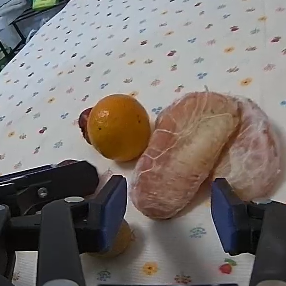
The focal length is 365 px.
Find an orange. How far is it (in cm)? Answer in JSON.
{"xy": [120, 127], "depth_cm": 20.8}
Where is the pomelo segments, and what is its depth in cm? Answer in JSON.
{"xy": [187, 156], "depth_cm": 17.8}
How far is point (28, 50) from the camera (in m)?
0.46
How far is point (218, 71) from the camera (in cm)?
26.2
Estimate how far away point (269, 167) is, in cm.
16.4
